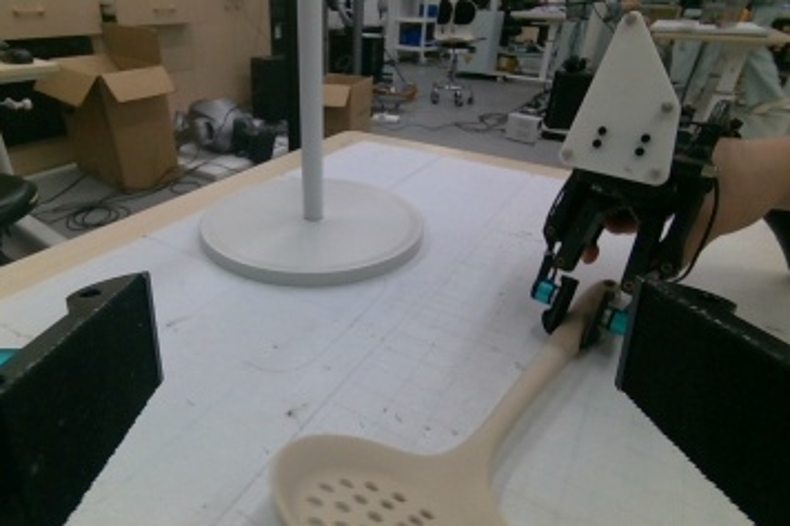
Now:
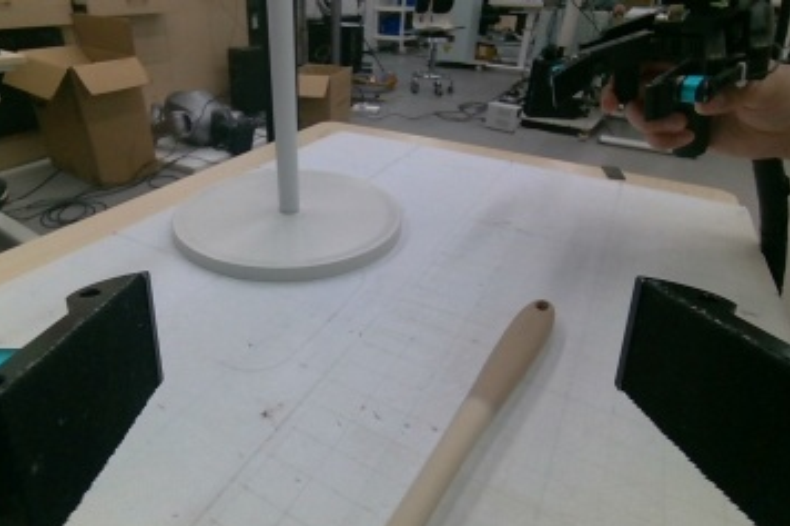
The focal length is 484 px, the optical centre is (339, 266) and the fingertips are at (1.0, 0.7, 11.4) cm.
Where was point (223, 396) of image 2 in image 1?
[249, 395]
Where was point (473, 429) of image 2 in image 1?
[495, 435]
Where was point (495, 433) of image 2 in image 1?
[517, 440]
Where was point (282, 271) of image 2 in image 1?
[306, 276]
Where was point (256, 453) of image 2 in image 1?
[281, 450]
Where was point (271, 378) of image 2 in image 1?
[296, 379]
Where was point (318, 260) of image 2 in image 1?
[341, 267]
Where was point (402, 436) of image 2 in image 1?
[423, 438]
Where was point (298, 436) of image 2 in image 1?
[322, 435]
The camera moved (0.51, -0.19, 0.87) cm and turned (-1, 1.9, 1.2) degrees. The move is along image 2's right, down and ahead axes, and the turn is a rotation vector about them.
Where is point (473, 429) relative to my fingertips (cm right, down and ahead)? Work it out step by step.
In image 1: (495, 435)
Lens distortion: small
With the camera's turn undone = (495, 435) rotated by (1, -1.9, -1.2) degrees = (480, 421)
Parallax in y = 421 − 429 = -8 px, too small to triangulate
Estimated depth ≈ 24.8 cm
Right of the camera = (x − centre x) × depth ÷ focal length = (473 − 339) × 24.8 ÷ 484 = 6.9 cm
Down from the camera = (y − centre y) × depth ÷ focal length = (429 − 266) × 24.8 ÷ 484 = 8.4 cm
From the fingertips = (right, down, depth) − fingertips = (6.9, 8.4, 24.8) − (1.0, 0.7, 11.4) = (5.9, 7.7, 13.4) cm
Is that point where the fingertips would close? no
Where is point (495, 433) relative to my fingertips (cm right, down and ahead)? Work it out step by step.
In image 1: (517, 440)
Lens distortion: small
With the camera's turn undone = (517, 440) rotated by (1, -1.9, -1.2) degrees = (501, 425)
Parallax in y = 425 − 433 = -8 px, too small to triangulate
Estimated depth ≈ 24.8 cm
Right of the camera ≈ 8.1 cm
Down from the camera ≈ 8.7 cm
From the fingertips = (right, down, depth) − fingertips = (8.1, 8.7, 24.8) − (1.0, 0.7, 11.4) = (7.1, 8.0, 13.4) cm
Is that point where the fingertips would close? no
